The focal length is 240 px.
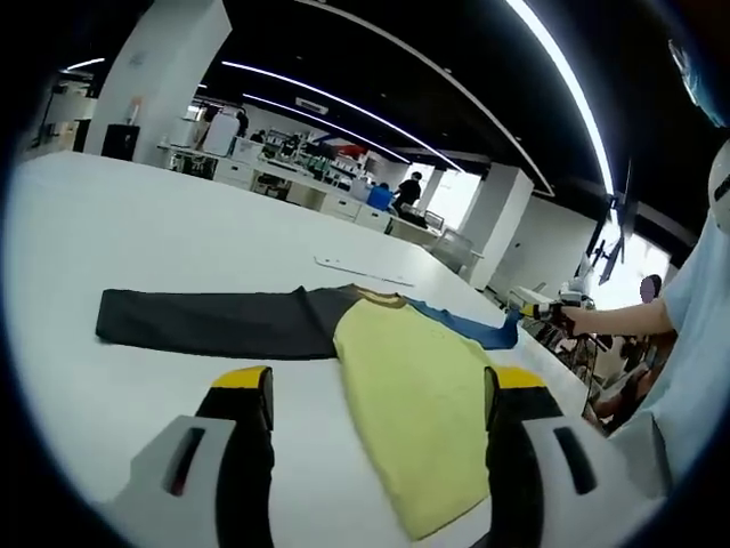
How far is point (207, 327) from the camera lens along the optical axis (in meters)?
0.221

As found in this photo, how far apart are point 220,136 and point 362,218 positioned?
68.12 inches

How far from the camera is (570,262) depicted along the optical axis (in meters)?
3.634

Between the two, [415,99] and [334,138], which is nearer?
[415,99]

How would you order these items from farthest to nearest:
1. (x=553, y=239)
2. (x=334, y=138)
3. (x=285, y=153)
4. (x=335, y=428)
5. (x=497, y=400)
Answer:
(x=334, y=138)
(x=285, y=153)
(x=553, y=239)
(x=335, y=428)
(x=497, y=400)

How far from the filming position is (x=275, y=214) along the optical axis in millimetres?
765

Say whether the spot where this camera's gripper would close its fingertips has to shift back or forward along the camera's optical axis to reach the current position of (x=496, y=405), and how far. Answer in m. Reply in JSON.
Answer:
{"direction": "back", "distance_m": 0.049}

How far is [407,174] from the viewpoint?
6082mm

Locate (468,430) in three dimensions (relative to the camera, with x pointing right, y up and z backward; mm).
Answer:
(116, -209, -237)

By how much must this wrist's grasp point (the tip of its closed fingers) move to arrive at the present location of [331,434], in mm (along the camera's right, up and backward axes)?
(-40, -106, -57)

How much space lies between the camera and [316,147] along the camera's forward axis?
5407 mm

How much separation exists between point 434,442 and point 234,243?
0.490 m

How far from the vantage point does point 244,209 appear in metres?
0.666

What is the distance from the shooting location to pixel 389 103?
3.790m

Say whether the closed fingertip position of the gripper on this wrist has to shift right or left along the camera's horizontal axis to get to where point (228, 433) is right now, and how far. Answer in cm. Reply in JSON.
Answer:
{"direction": "left", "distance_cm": 4.5}

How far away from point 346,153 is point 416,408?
6397 millimetres

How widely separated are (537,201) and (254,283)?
19.109 ft

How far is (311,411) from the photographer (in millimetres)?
197

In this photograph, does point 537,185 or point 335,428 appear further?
point 537,185

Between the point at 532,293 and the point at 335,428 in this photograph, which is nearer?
the point at 335,428

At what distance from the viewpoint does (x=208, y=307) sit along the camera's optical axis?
0.816 feet

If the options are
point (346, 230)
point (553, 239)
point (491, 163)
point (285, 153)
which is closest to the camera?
point (346, 230)

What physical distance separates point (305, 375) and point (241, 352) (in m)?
0.076

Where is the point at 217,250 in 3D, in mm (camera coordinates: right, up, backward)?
(-300, 30, -380)

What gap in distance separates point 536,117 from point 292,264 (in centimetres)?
343.1

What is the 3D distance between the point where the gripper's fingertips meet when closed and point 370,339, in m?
0.231

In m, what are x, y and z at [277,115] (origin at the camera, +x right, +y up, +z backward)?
(-2.744, 4.167, -5.293)
